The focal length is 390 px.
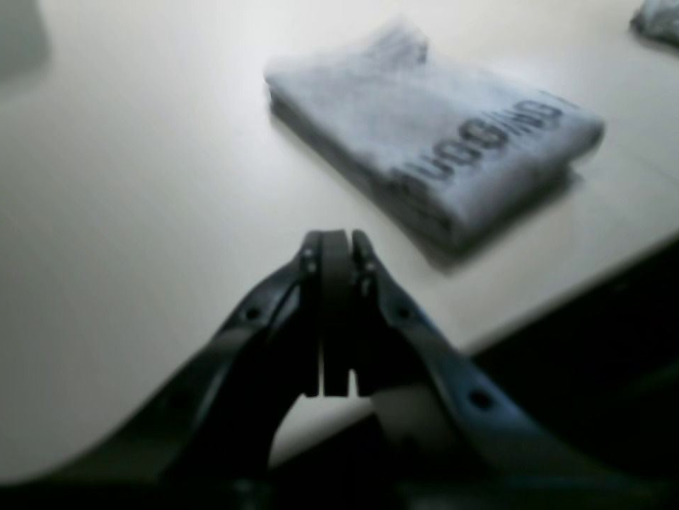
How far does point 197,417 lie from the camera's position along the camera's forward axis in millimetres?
58

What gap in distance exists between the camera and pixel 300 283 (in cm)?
9.4

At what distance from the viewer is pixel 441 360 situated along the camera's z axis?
0.070 meters

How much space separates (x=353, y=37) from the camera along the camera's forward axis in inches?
16.18

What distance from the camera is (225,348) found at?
0.072m

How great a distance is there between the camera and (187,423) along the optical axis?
0.185 feet

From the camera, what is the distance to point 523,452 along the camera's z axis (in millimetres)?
53

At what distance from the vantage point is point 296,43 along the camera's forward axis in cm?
39.1

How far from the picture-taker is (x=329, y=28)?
422 mm
